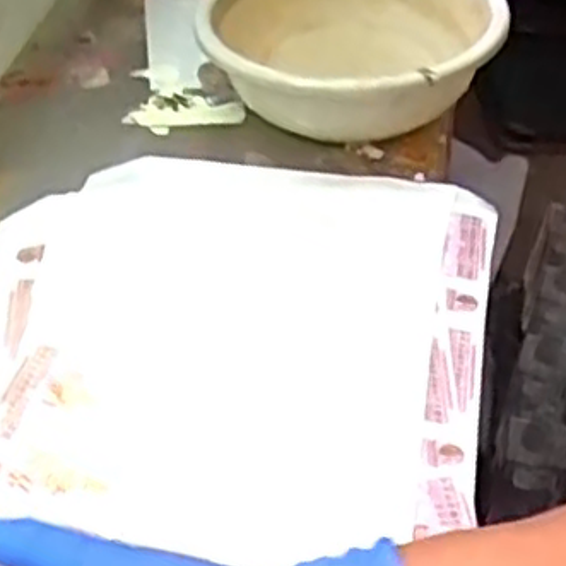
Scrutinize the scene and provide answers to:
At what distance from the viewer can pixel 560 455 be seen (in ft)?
3.034

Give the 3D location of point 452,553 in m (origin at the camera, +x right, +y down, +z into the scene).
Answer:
(0.053, 0.084, 0.310)

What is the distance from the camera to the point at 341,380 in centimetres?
50.9

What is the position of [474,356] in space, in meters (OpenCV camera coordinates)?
(0.099, 0.038, 0.522)

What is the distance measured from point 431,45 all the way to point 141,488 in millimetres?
400

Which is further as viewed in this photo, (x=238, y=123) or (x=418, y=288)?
(x=238, y=123)

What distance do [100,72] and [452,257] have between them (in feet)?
0.983

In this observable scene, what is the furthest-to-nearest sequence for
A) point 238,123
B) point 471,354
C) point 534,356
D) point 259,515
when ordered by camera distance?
point 534,356, point 238,123, point 471,354, point 259,515

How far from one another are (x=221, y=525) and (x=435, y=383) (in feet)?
0.434

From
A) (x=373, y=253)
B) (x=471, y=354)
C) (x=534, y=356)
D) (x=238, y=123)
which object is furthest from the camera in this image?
(x=534, y=356)

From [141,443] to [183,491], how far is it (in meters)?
0.036

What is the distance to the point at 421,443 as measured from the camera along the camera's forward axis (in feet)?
1.561

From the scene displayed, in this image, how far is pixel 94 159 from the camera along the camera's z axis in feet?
2.095

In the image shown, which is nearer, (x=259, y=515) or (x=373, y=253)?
(x=259, y=515)

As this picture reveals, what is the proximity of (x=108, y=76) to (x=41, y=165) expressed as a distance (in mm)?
116

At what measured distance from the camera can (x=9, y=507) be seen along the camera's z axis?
18.10 inches

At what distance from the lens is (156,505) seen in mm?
455

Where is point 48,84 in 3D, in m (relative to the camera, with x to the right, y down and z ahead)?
(-0.161, -0.135, 0.714)

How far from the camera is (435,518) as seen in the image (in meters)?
0.441

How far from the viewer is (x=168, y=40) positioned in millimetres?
757

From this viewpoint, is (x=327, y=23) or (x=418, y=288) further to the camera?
(x=327, y=23)

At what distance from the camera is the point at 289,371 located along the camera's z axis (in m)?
0.509

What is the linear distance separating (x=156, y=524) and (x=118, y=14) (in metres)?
0.469
